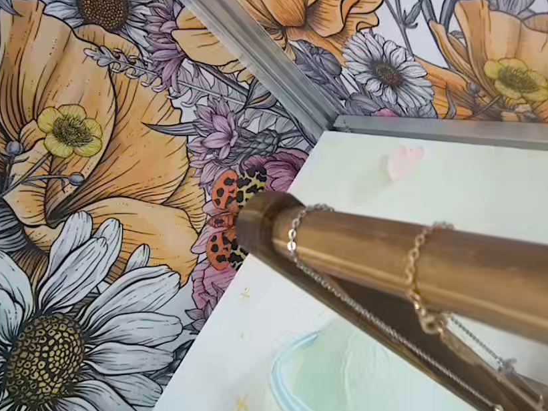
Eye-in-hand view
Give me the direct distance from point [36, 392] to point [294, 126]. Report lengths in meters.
The distance is about 0.461 meters.
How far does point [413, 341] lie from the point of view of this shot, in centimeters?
Depth: 19.6 centimeters.
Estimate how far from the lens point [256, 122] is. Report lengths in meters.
It's about 0.687 meters away.
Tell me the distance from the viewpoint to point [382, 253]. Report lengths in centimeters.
10.8 centimeters from the camera.
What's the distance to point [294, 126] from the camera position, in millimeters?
Its depth is about 719 millimeters.
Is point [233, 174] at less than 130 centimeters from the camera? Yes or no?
Yes.
